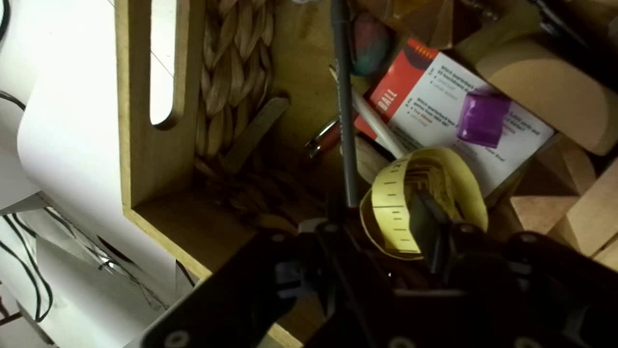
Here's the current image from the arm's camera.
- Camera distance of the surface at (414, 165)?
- approximately 19.1cm
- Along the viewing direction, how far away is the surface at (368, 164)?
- approximately 22.4cm
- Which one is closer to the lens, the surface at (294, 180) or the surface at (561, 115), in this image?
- the surface at (561, 115)
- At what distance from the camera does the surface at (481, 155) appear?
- approximately 20.0cm
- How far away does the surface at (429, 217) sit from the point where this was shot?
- approximately 14.9cm
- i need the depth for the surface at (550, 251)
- approximately 11.2cm
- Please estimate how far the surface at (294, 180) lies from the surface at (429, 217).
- approximately 13.9cm
